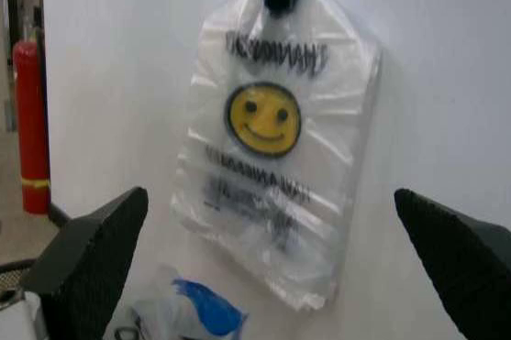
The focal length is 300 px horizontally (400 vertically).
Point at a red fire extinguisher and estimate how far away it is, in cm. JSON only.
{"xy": [33, 137], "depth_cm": 99.0}
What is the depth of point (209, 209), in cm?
54.7
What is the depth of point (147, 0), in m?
0.63
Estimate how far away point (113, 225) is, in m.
0.09
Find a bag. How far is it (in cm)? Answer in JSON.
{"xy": [272, 152], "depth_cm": 48.0}
